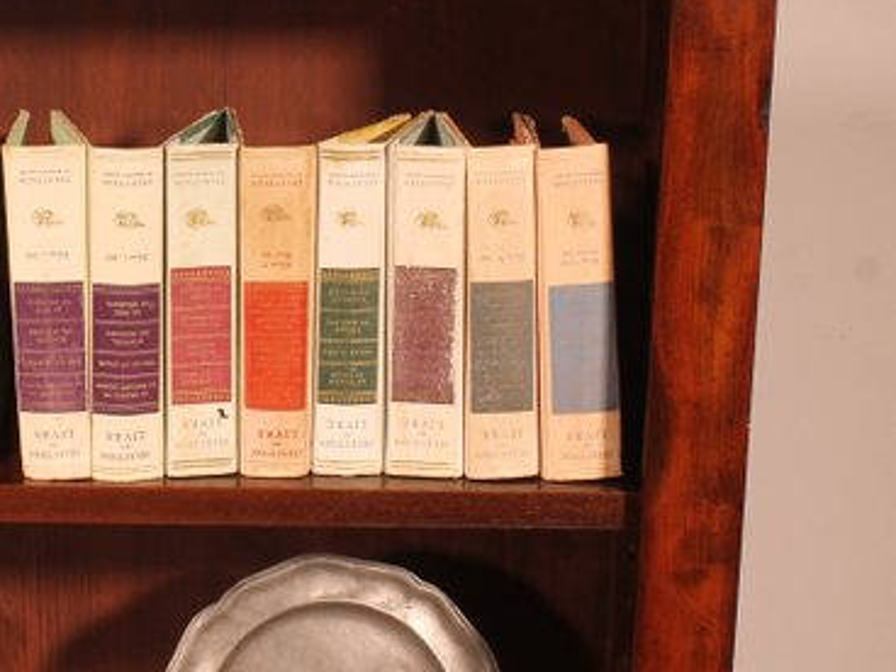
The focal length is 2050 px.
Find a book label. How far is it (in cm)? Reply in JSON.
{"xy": [200, 334], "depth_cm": 127.5}
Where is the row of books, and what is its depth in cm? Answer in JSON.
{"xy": [315, 303], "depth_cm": 127.8}
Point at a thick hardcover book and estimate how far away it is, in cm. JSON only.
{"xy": [200, 293], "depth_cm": 127.2}
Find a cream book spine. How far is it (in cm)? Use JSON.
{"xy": [47, 303], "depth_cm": 126.5}
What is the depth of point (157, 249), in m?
1.267
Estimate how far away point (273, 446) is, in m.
1.279
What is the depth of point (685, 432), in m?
1.223
